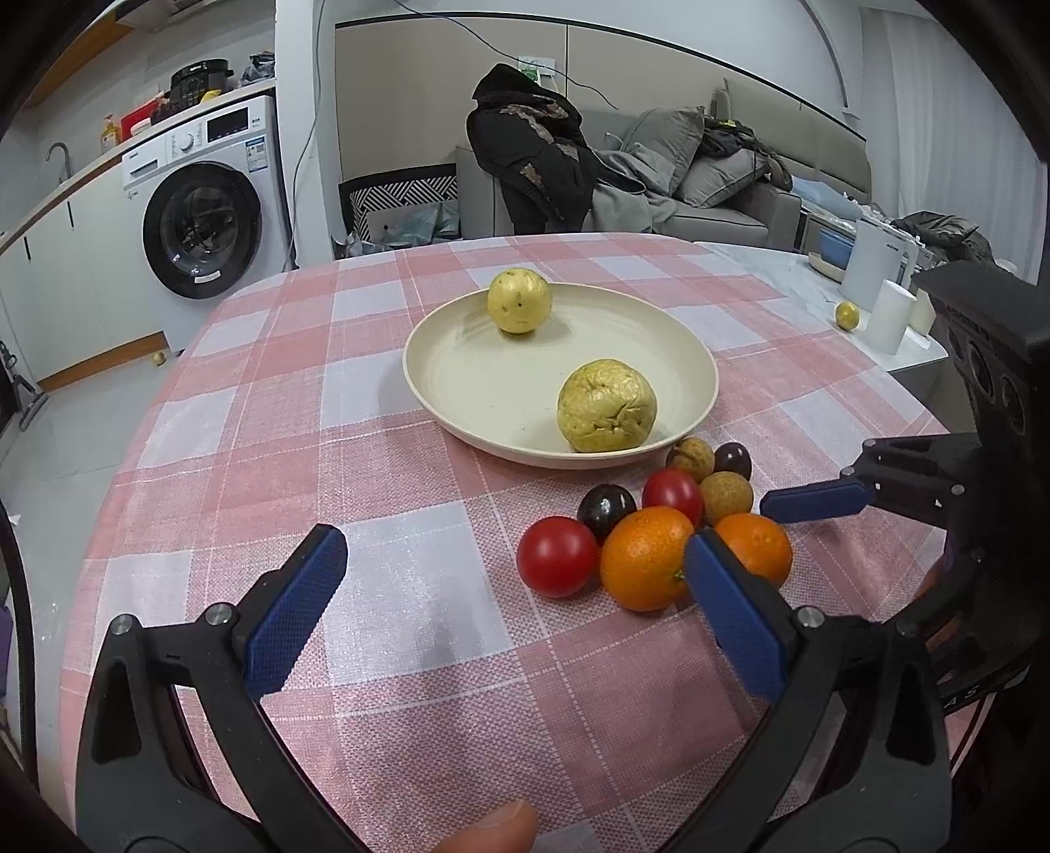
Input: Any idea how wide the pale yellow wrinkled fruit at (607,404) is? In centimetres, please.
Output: About 4.6 cm.
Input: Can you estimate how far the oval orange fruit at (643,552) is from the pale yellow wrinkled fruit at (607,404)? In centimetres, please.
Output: About 7.1 cm.
